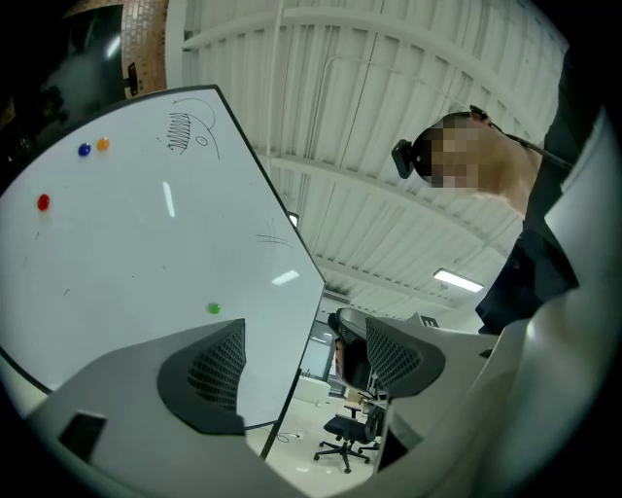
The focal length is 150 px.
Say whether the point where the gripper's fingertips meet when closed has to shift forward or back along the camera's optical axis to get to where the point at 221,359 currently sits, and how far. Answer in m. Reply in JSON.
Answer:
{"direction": "back", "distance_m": 0.056}

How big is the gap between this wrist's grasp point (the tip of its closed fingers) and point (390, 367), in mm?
62

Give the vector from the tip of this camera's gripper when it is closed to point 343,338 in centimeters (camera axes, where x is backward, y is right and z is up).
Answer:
(-6.9, 3.7, -7.0)

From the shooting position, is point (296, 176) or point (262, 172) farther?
point (296, 176)

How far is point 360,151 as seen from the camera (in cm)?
130.8

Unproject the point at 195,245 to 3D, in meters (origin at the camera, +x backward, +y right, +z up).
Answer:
(-0.308, -0.284, 0.007)

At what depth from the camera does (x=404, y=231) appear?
184.1 cm

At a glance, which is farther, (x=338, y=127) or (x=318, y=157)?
(x=318, y=157)

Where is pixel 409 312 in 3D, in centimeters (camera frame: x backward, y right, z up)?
(-349.0, 278.8, -181.5)

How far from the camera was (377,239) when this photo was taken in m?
2.104

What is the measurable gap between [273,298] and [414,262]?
2.495 m

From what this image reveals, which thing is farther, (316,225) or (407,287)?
(407,287)

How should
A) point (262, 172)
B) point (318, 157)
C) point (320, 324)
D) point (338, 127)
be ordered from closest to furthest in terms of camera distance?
1. point (262, 172)
2. point (338, 127)
3. point (318, 157)
4. point (320, 324)

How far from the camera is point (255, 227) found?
1.594ft

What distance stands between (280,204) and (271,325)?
0.501m

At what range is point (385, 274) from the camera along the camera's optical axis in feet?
8.709

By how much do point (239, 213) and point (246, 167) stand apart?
6.77 inches

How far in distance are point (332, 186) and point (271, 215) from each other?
1.356 metres

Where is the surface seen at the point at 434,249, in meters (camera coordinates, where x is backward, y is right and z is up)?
(-1.851, 1.897, -0.014)

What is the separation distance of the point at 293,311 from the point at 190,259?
0.502m

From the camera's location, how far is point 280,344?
56.6 centimetres

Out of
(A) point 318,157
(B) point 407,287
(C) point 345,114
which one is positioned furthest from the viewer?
(B) point 407,287

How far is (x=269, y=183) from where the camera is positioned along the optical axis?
0.555 meters

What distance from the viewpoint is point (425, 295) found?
2.677 m

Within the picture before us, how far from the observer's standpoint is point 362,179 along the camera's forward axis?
141.4cm

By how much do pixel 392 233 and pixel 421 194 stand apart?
68.8 cm

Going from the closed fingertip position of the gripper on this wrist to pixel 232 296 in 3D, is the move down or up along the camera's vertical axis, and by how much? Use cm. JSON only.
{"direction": "down", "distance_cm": 8.8}
